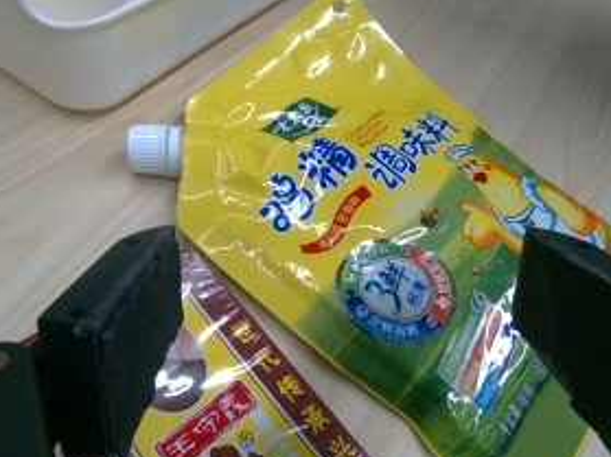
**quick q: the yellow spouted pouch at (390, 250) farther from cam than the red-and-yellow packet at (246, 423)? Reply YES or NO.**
YES

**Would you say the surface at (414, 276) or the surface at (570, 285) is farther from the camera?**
The surface at (414, 276) sits farther back.

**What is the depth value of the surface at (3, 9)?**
The depth is 173 mm.

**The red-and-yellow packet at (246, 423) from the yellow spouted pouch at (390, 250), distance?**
Looks like 83 mm.

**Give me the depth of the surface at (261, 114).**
The camera is 214 mm from the surface at (261, 114).

